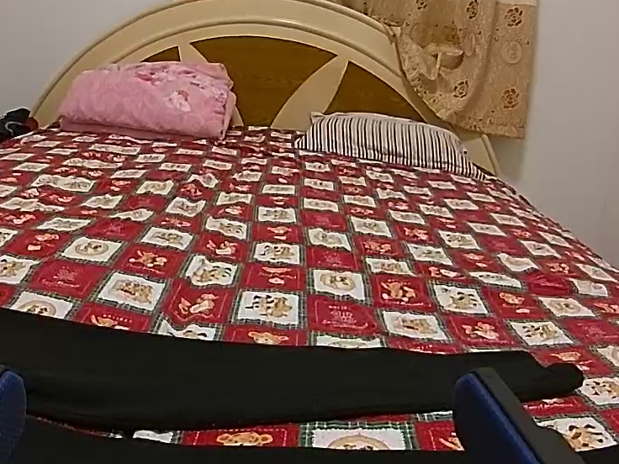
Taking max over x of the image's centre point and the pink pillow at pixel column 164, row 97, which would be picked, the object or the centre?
The centre.

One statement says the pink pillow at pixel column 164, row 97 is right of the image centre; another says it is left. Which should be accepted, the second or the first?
The second.

